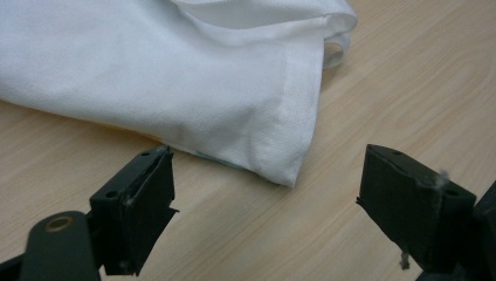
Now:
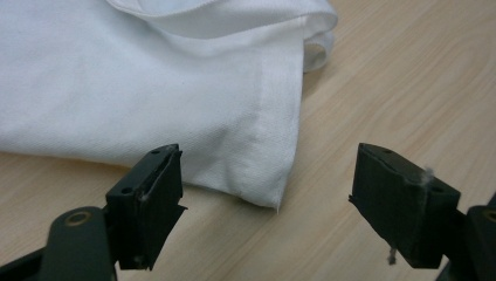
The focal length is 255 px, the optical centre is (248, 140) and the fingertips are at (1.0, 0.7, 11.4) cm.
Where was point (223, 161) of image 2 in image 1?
[246, 138]
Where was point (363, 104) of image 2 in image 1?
[372, 103]
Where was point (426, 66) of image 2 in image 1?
[431, 74]
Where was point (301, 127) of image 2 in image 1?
[317, 115]
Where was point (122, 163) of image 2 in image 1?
[154, 132]
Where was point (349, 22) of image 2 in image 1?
[363, 29]
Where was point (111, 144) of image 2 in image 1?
[149, 112]
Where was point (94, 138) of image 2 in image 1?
[133, 106]
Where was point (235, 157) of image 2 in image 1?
[258, 135]
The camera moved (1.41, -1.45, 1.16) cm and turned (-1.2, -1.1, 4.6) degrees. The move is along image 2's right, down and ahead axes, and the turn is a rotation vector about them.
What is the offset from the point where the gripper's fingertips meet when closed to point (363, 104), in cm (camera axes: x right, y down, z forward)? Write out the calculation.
Same point in image 1: (372, 103)
Lens distortion: small
Without the rotation = (372, 103) rotated by (1.2, 1.1, -4.6) degrees = (375, 87)
Disparity in y = 87 - 104 = -17 px
Pixels from centre = 87 - 140 = -53 px
Depth = (focal length * move down - pixels from centre * move ahead) / disparity = (255 * (-1.45) - (-53) * 1.16) / (-17) = (-369.75 - (-61.48)) / (-17) = -308.27 / (-17) = 18.1 cm
Right of the camera = (x - centre x) * depth / focal length = (363 - 248) * 18.1 / 255 = 8.2 cm
Down from the camera = (y - centre y) * depth / focal length = (104 - 140) * 18.1 / 255 = -2.6 cm
From the fingertips = (right, down, depth) - fingertips = (8.2, -2.6, 18.1) - (1.0, 0.7, 11.4) = (7.2, -3.3, 6.7) cm
Between the fingers? no
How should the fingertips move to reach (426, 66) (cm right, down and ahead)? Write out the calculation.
Same point in image 1: (431, 74)
Lens distortion: small
Without the rotation = (431, 74) rotated by (1.2, 1.1, -4.6) degrees = (433, 52)
Disparity in y = 52 - 66 = -14 px
Pixels from centre = 52 - 140 = -88 px
Depth = (focal length * move down - pixels from centre * move ahead) / disparity = (255 * (-1.45) - (-88) * 1.16) / (-14) = (-369.75 - (-102.08)) / (-14) = -267.67 / (-14) = 19.1 cm
Right of the camera ≈ 13.5 cm
Down from the camera ≈ -5.7 cm
From the fingertips = (right, down, depth) - fingertips = (13.5, -5.7, 19.1) - (1.0, 0.7, 11.4) = (12.5, -6.4, 7.7) cm
Between the fingers? no
